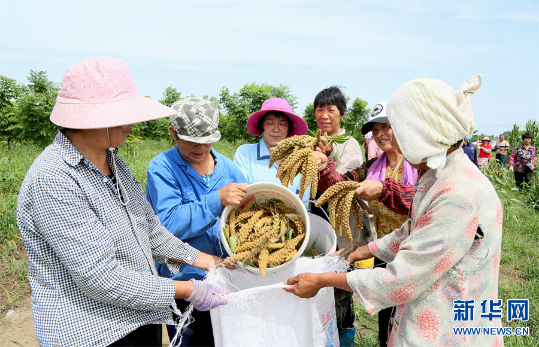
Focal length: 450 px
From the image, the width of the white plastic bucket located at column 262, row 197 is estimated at 32 centimetres.
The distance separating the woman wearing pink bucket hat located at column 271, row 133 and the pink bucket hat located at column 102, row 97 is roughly 118 centimetres.
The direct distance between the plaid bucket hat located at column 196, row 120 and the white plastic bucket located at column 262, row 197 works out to 42 centimetres.
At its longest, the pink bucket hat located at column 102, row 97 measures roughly 35 centimetres.
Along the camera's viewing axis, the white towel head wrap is 130 centimetres out.
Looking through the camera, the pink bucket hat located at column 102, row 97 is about 133 centimetres away.
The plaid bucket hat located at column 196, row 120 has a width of 19 centimetres.
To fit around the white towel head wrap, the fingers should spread 23 centimetres.
